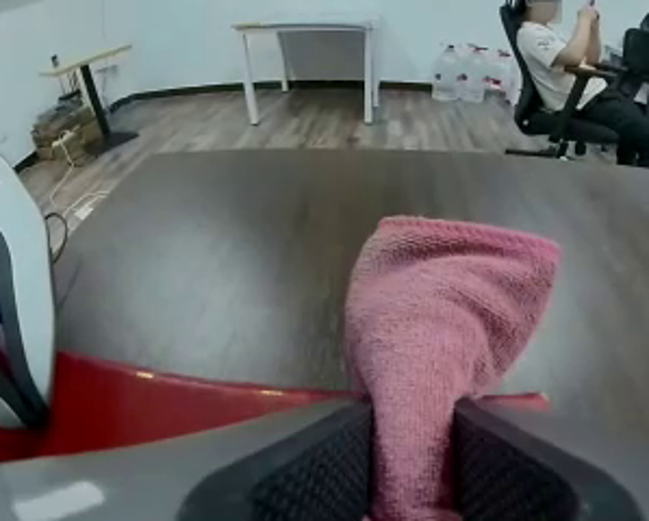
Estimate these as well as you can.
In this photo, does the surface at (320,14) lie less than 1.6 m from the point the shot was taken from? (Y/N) N
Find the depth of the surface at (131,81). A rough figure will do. 3.2 m
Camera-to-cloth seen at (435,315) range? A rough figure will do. 0.1 m
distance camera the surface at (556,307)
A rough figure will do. 0.2 m
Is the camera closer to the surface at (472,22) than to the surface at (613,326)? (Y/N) N
